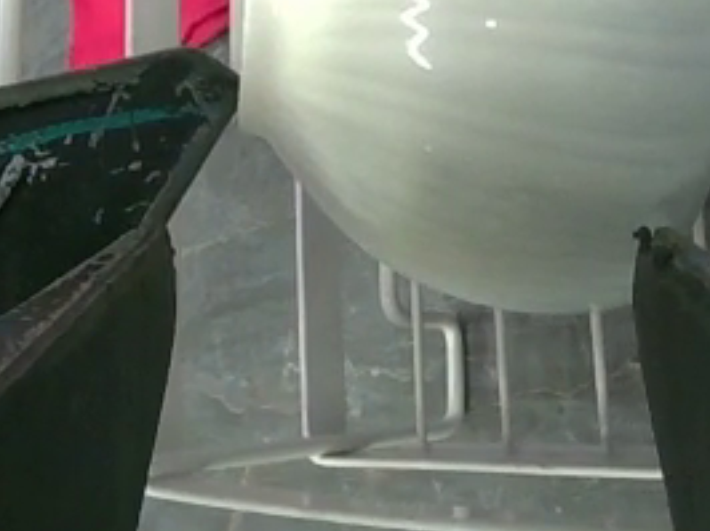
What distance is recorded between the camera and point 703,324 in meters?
0.114

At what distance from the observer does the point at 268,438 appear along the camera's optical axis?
372 millimetres

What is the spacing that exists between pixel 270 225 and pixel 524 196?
0.742ft

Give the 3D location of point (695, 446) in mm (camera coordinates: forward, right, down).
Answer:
(120, 39, 21)

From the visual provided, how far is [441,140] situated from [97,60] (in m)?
0.326

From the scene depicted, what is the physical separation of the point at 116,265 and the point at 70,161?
0.037m

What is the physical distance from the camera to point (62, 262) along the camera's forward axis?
160mm

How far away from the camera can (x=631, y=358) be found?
26.8 cm

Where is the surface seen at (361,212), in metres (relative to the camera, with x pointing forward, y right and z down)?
(0.171, 0.001, -0.009)

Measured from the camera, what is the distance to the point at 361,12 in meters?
0.150

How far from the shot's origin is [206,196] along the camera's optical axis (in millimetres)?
400

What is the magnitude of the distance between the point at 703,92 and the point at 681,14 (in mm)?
12

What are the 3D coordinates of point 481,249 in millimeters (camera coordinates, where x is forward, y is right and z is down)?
(165, 20, -3)

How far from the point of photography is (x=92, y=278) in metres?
0.124

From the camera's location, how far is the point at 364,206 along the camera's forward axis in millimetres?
169

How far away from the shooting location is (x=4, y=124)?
0.155m
